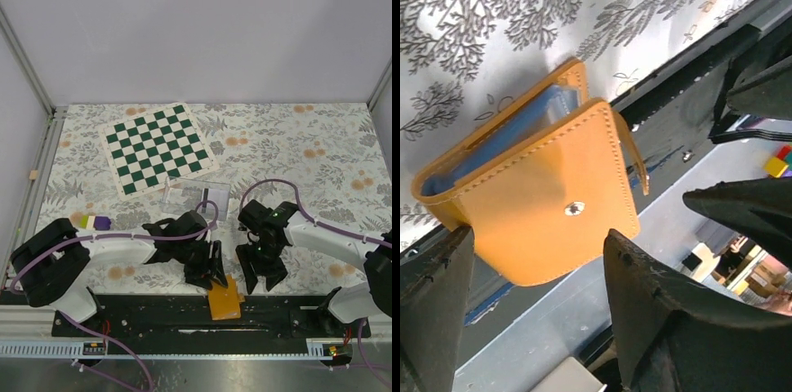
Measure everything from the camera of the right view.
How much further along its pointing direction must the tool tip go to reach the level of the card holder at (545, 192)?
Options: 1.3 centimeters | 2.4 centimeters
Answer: 1.3 centimeters
